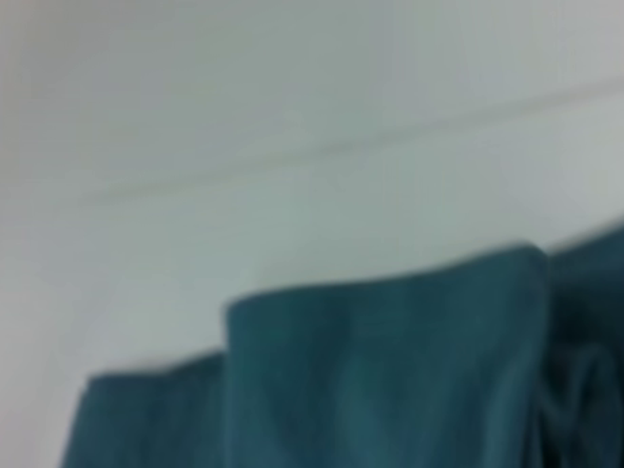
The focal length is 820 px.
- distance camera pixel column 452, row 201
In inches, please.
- around 13.3 in
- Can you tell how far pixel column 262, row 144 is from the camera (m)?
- around 0.424 m
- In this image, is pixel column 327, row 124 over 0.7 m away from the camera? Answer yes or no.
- no
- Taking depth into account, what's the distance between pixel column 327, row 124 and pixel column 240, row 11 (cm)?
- around 13.6 cm
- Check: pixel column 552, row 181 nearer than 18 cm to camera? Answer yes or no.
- no
